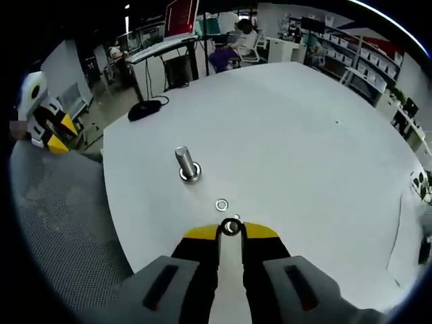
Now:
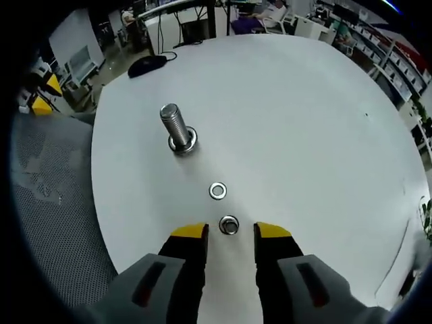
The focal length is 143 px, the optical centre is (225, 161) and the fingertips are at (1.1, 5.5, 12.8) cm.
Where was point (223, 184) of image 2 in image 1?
[225, 200]
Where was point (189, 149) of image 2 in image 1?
[195, 178]
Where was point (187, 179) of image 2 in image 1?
[196, 201]
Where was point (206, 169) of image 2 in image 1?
[211, 191]
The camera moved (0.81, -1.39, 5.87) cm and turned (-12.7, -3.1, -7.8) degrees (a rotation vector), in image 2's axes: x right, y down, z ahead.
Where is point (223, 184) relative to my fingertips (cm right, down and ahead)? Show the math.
Same point in image 1: (225, 200)
Lens distortion: small
Without the rotation = (225, 200) rotated by (12.7, 3.1, 7.8) degrees = (230, 168)
Shift in y = 168 - 184 = -16 px
Pixels from centre = 168 - 161 = 7 px
Depth = (focal length · move down - pixels from centre · move ahead) / shift = (143 · (-1.39) - 7 · 5.87) / (-16) = (-198.77 - 41.09) / (-16) = -239.86 / (-16) = 15.0 cm
Right of the camera = (x - centre x) · depth / focal length = (223 - 225) · 15.0 / 143 = -0.2 cm
Down from the camera = (y - centre y) · depth / focal length = (184 - 161) · 15.0 / 143 = 2.4 cm
From the fingertips = (right, down, depth) - fingertips = (-0.2, 2.4, 15.0) - (1.1, 5.5, 12.8) = (-1.3, -3.1, 2.2) cm
If I closed now, would that point be between the fingertips? no
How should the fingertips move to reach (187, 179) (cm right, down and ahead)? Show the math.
Same point in image 1: (196, 201)
Lens distortion: small
Without the rotation = (196, 201) rotated by (12.7, 3.1, 7.8) degrees = (202, 165)
Shift in x = 202 - 187 = 15 px
Pixels from centre = 202 - 225 = -23 px
Depth = (focal length · move right - pixels from centre · move ahead) / shift = (143 · 0.81 - (-23) · 5.87) / 15 = (115.83 - (-135.01)) / 15 = 250.84 / 15 = 16.7 cm
Right of the camera = (x - centre x) · depth / focal length = (187 - 225) · 16.7 / 143 = -4.4 cm
Down from the camera = (y - centre y) · depth / focal length = (179 - 161) · 16.7 / 143 = 2.1 cm
From the fingertips = (right, down, depth) - fingertips = (-4.4, 2.1, 16.7) - (1.1, 5.5, 12.8) = (-5.5, -3.4, 3.9) cm
If I closed now, would that point be between the fingertips? no
